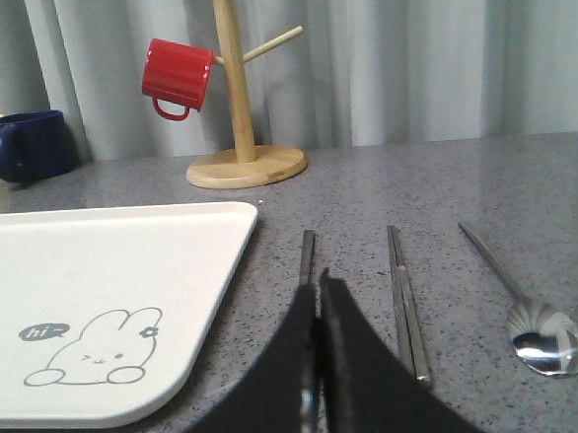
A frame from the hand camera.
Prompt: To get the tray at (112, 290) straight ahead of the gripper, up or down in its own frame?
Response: down

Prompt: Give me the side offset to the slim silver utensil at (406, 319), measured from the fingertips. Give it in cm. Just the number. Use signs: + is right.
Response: 5.3

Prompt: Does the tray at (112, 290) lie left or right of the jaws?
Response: left

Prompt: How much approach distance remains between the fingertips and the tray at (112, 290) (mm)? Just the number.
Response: 204

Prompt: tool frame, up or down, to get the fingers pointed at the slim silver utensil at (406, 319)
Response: down

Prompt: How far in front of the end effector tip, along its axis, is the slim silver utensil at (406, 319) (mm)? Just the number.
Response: 148

